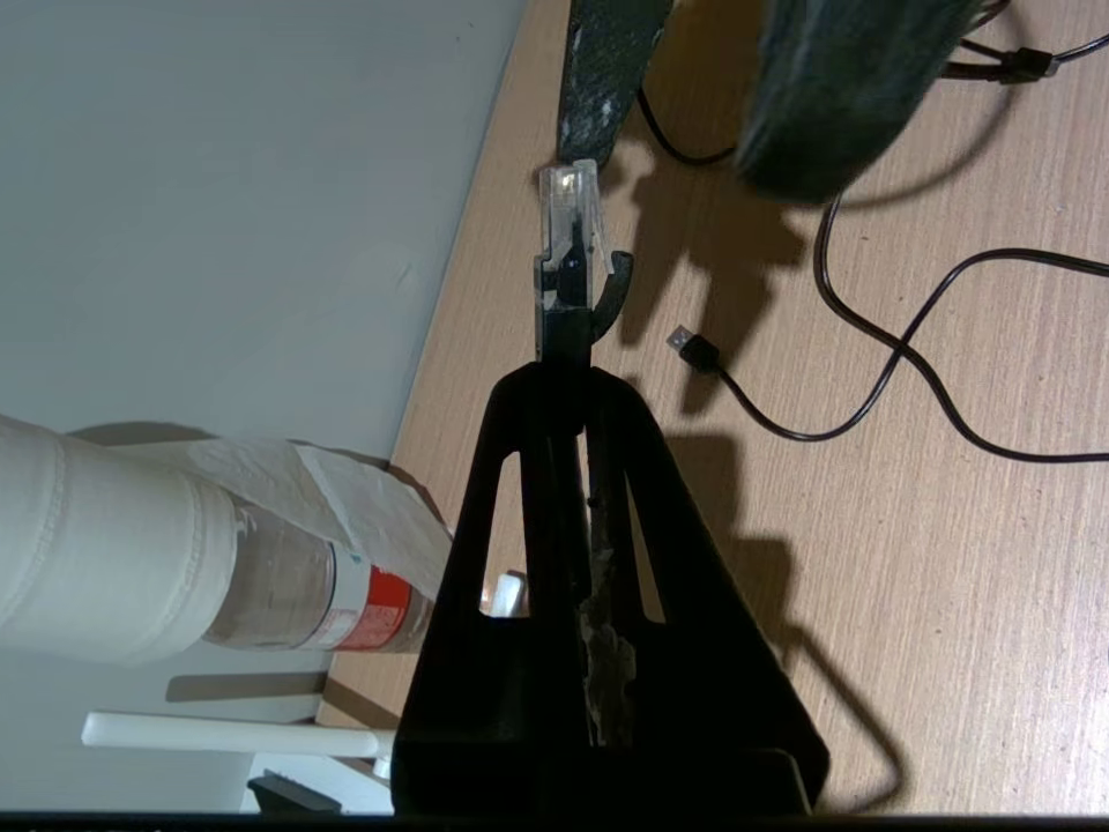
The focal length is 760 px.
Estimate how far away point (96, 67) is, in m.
0.346
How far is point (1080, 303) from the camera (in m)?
0.329
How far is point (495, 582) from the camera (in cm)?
45.0
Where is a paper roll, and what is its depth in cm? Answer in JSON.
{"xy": [49, 547], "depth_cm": 24.7}
